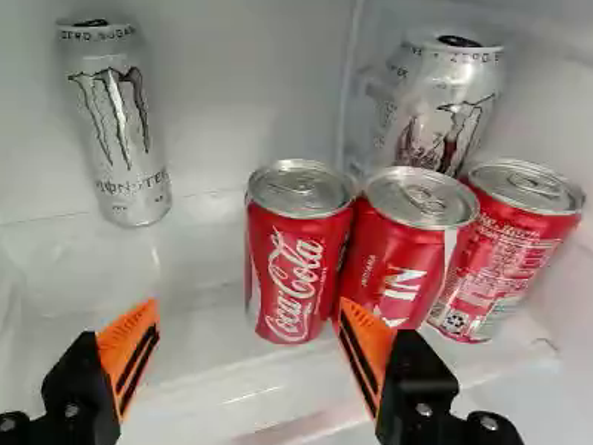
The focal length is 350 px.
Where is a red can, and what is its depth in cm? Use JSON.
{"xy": [294, 270], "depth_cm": 18.5}
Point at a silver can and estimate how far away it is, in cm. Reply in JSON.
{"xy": [448, 113], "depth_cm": 19.8}
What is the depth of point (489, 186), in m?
0.183
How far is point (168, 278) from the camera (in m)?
0.416
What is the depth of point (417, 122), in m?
0.207
